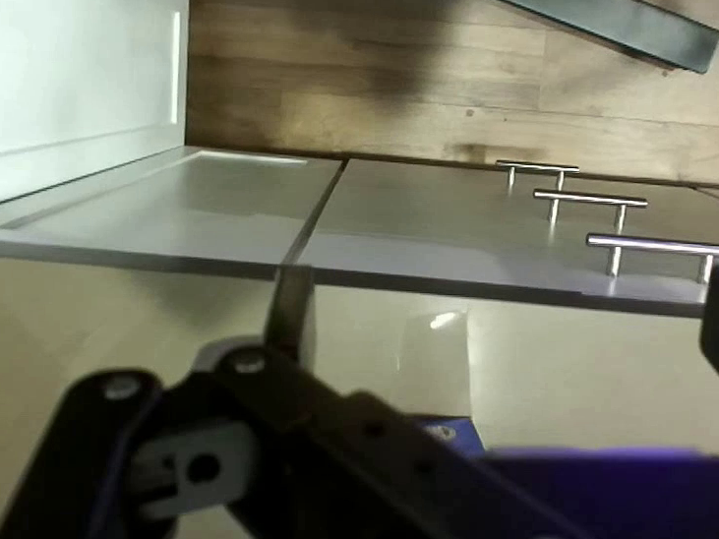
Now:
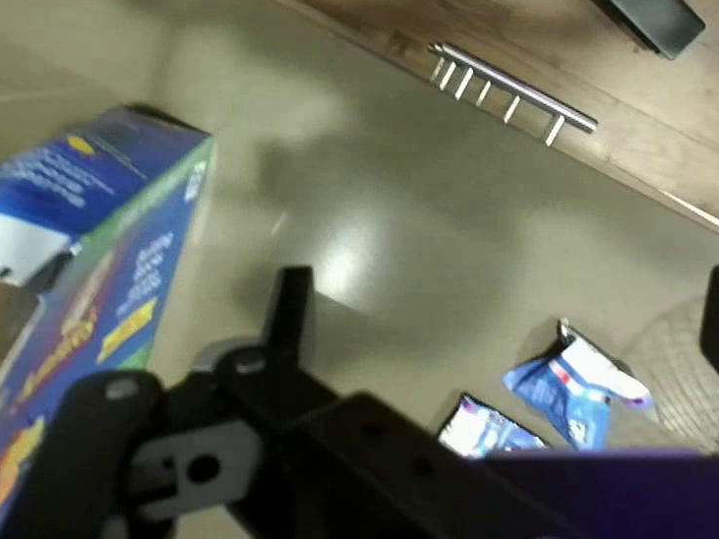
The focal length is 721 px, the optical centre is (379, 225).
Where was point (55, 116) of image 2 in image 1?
hidden
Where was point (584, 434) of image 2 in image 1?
out of view
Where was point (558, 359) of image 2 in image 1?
out of view
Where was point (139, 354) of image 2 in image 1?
out of view
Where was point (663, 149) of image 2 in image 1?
out of view
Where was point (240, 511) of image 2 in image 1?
on the gripper
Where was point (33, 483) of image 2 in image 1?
on the gripper
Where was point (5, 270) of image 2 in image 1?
out of view
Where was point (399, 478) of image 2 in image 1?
on the gripper
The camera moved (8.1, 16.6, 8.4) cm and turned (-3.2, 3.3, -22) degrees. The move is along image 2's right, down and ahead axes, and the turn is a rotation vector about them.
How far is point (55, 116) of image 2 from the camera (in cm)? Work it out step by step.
In image 1: hidden, so can't triangulate
Depth ≈ 42.4 cm
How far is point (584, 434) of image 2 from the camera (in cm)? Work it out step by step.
In image 1: out of view, so can't triangulate
Depth ≈ 41.6 cm
